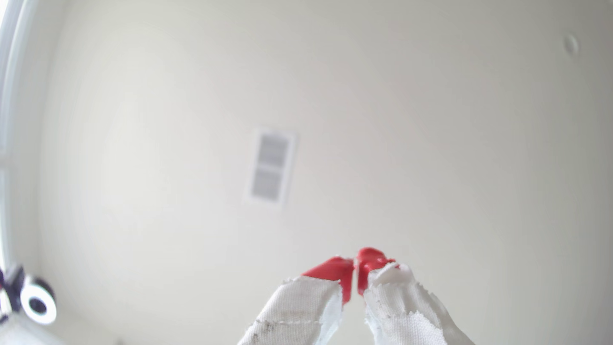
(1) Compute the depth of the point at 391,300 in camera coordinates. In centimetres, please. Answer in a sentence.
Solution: The range from the camera to the point at 391,300 is 8.8 cm.
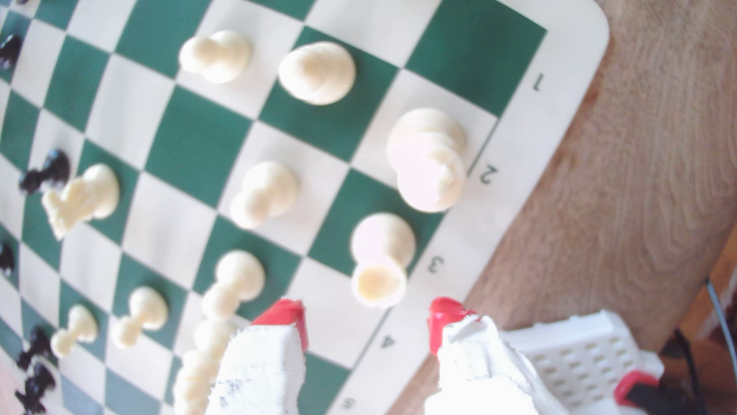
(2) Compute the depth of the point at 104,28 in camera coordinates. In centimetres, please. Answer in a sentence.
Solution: The range from the camera to the point at 104,28 is 14.4 cm.
